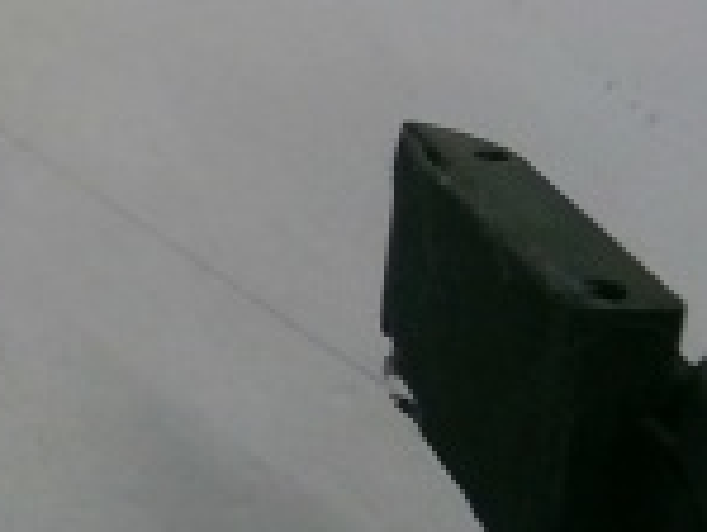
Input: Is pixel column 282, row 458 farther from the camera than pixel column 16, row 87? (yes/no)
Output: No
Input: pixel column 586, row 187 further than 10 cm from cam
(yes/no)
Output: Yes
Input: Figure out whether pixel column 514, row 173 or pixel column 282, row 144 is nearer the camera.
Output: pixel column 514, row 173
